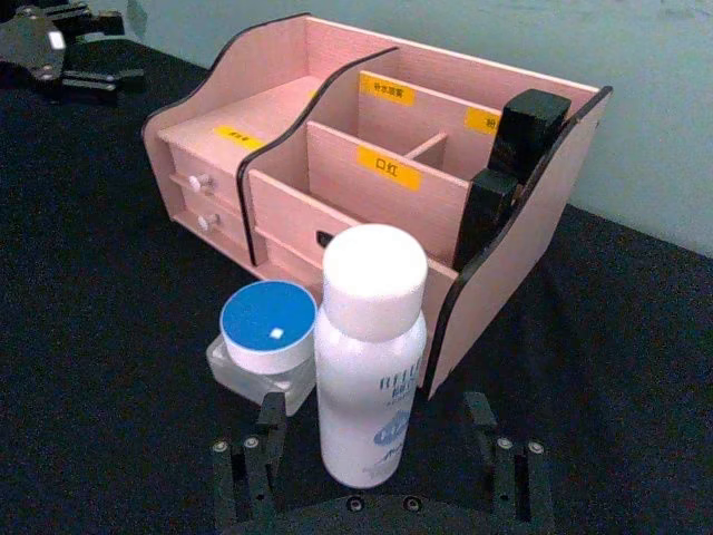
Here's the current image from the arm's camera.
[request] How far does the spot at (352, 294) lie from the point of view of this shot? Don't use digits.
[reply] Fourteen centimetres
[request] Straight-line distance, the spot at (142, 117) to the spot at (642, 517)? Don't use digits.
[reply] Sixty-two centimetres
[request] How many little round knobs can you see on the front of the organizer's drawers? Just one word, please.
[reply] Two
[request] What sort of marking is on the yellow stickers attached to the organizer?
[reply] Black Chinese characters
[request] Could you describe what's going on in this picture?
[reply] A pink desktop organizer with dark edging and yellow labels stands on a black cloth, with two dark boxes in its right-hand compartments. In front of it are a white bottle and a clear jar with a blue-topped lid, and the bottle sits between the dark jaws of a gripper. A pale wall runs behind, and part of another dark mechanical device shows in the upper left corner.
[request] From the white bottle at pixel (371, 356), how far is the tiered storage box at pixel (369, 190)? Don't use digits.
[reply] Seventeen centimetres
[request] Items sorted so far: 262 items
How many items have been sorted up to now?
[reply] So far, 262 items have been sorted.
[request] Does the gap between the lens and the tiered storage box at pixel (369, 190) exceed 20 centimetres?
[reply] Yes
